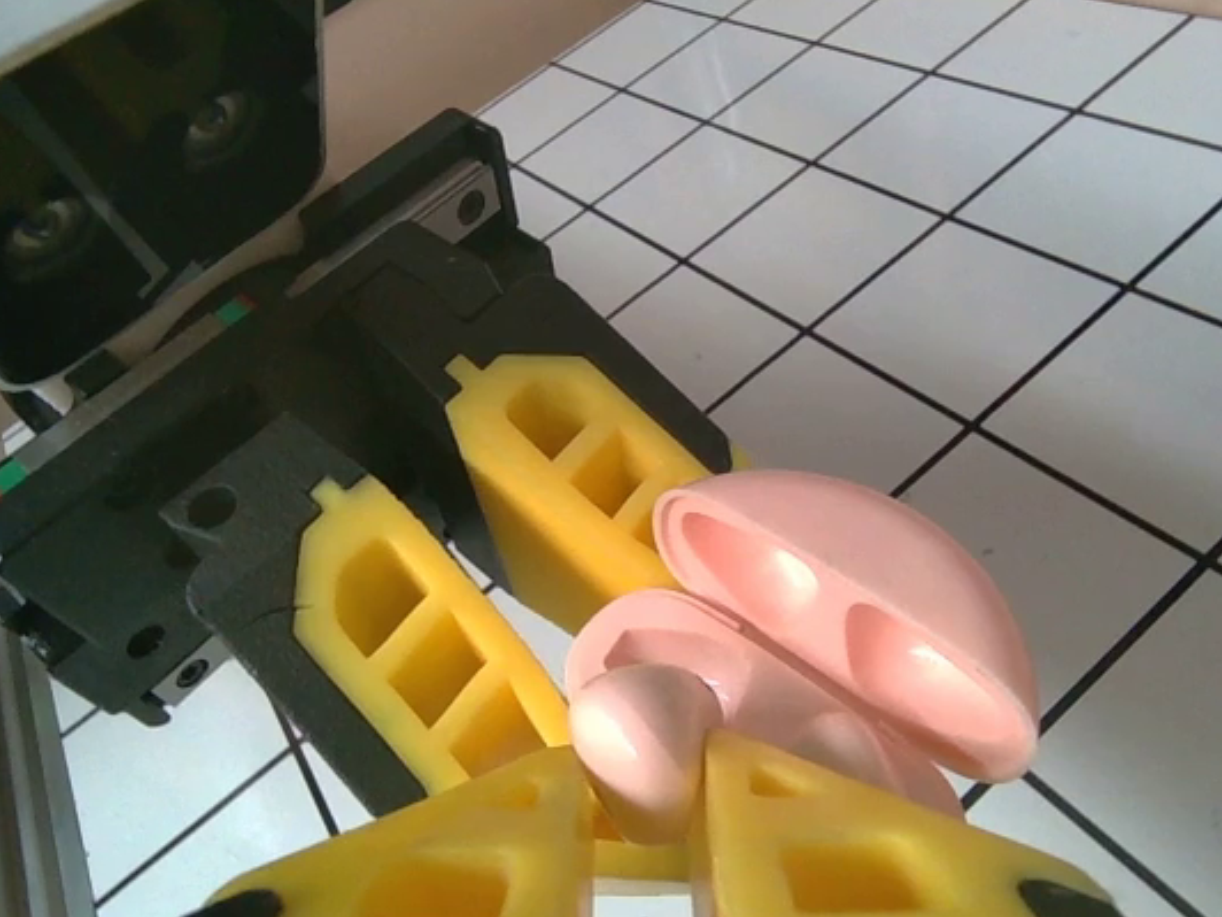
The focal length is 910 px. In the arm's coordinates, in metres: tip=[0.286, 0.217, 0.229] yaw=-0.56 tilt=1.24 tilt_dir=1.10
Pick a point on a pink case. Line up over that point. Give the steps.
Pink case: pixel (839, 633)
Spot straight below the gripper: (642, 792)
Offset right in the image: about 0.023 m
Offset up in the image: about 0.016 m
Image right, in the arm's axes = (cos(yaw), sin(yaw)) = (cos(-0.56), sin(-0.56)) = (0.847, -0.531)
Image up, in the arm's axes = (-sin(yaw), cos(yaw)) = (0.531, 0.847)
Move = offset right * image right + offset up * image up = 0.023 * (0.847, -0.531) + 0.016 * (0.531, 0.847) = (0.028, 0.001) m
Target = tip + move = (0.286, 0.217) + (0.028, 0.001) = (0.314, 0.218) m
Length of the move = sqrt(0.028^2 + 0.001^2) = 0.028 m
Already lined up (within 0.02 m)? 0.028 >= 0.02, so no
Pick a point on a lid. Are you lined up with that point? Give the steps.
Lid: pixel (844, 575)
Spot straight below the gripper: (642, 792)
Offset right in the image: about 0.025 m
Offset up in the image: about 0.017 m
Image right, in the arm's axes = (cos(yaw), sin(yaw)) = (cos(-0.56), sin(-0.56)) = (0.847, -0.531)
Image up, in the arm's axes = (-sin(yaw), cos(yaw)) = (0.531, 0.847)
Move = offset right * image right + offset up * image up = 0.025 * (0.847, -0.531) + 0.017 * (0.531, 0.847) = (0.030, 0.001) m
Target = tip + move = (0.286, 0.217) + (0.030, 0.001) = (0.316, 0.218) m
Length of the move = sqrt(0.030^2 + 0.001^2) = 0.030 m
Lined up (within 0.02 m)? 0.030 >= 0.02, so no
